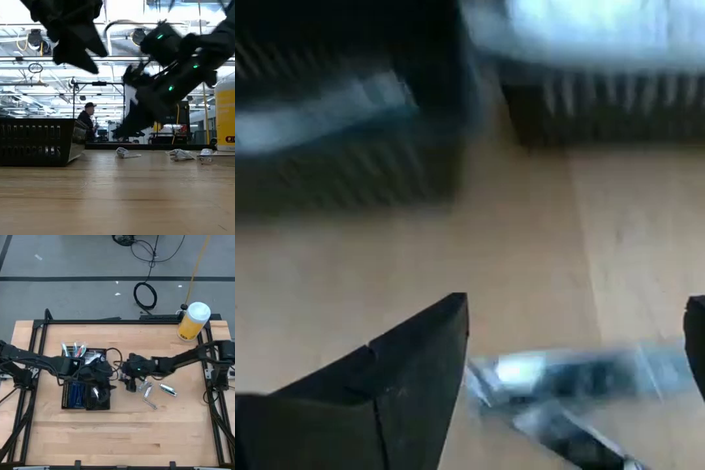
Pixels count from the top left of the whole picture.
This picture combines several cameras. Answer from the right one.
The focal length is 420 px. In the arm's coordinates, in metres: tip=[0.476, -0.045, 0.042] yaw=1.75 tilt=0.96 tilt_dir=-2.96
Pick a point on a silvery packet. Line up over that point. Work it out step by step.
Silvery packet: pixel (571, 377)
Going straight down, the gripper lands at: (564, 354)
Error right in the image: about 0.002 m
Error up in the image: about -0.008 m
Image right, in the arm's axes = (cos(yaw), sin(yaw)) = (cos(1.75), sin(1.75)) = (-0.178, 0.984)
Image up, in the arm's axes = (-sin(yaw), cos(yaw)) = (-0.984, -0.178)
Move = error right * image right + error up * image up = 0.002 * (-0.178, 0.984) + (-0.008) * (-0.984, -0.178) = (0.008, 0.003) m
Goal = tip + move = (0.476, -0.045) + (0.008, 0.003) = (0.484, -0.042) m
Distance to move = sqrt(0.008^2 + 0.003^2) = 0.009 m
Lined up before the move (within 0.02 m)? 0.009 < 0.02, so yes
